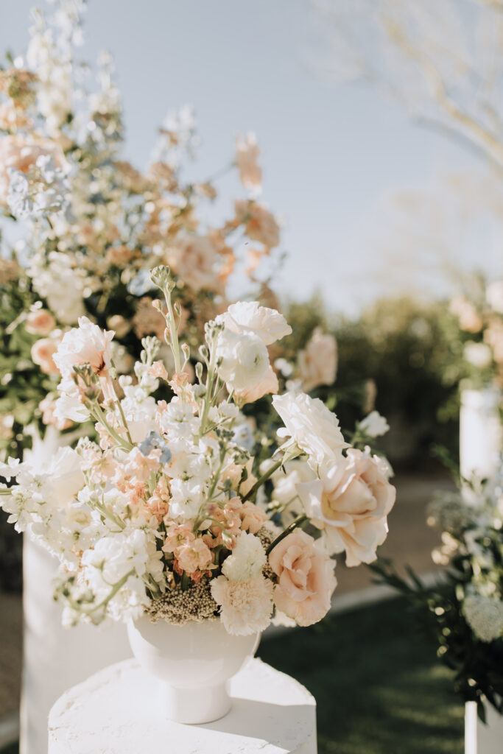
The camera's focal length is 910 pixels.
The estimated width of the rose bloom at (x=351, y=505) is 10.0 cm.
The blush carnation at (x=244, y=604) has a width of 7.5 cm.
The width of the white urn vase is 14.7 cm.
Relative to the camera, the white urn vase sits at a depth of 114.0 cm.
